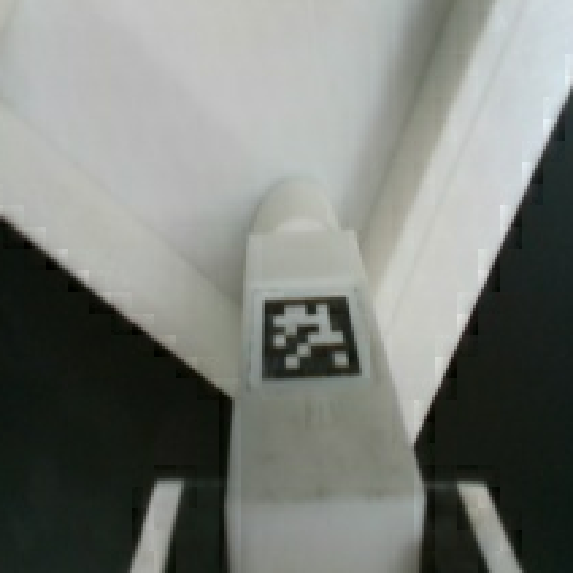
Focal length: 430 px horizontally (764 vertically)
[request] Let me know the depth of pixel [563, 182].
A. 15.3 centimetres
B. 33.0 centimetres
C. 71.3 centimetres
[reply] A
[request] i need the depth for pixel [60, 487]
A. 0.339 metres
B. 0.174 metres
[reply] B
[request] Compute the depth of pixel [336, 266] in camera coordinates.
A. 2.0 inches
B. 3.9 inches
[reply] B
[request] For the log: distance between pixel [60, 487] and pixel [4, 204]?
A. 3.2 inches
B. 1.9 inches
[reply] A
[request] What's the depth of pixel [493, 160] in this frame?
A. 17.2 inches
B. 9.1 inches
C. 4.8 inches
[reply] C
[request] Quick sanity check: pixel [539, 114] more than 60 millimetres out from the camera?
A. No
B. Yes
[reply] B
